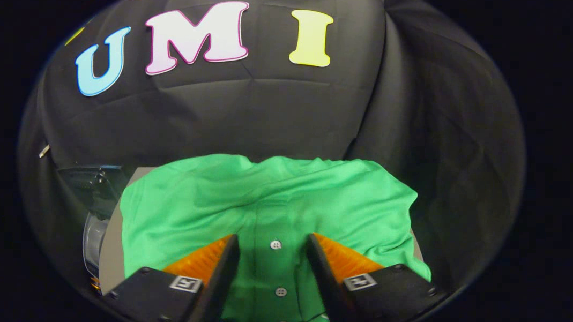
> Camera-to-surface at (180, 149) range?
The z-distance from the camera to the surface at (180, 149) is 63.6 cm.
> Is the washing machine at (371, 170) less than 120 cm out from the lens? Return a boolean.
I can't find the washing machine in this picture.
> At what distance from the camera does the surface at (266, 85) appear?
The distance between the lens and the surface at (266, 85) is 57.3 cm.
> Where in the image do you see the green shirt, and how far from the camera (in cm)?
(270, 202), 15.9 cm
